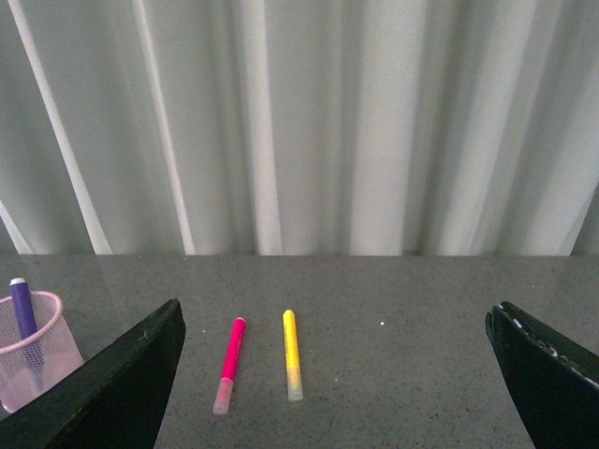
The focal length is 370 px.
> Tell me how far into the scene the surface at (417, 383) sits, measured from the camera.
41.6 centimetres, roughly.
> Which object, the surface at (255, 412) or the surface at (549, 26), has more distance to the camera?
The surface at (549, 26) is deeper.
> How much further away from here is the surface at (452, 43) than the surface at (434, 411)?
About 13.3 centimetres further away.
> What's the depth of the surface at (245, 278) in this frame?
That's 60.0 centimetres.
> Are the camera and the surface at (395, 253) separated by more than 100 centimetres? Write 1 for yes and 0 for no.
0
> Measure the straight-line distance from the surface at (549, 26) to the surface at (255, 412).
About 60.8 centimetres, straight-line.
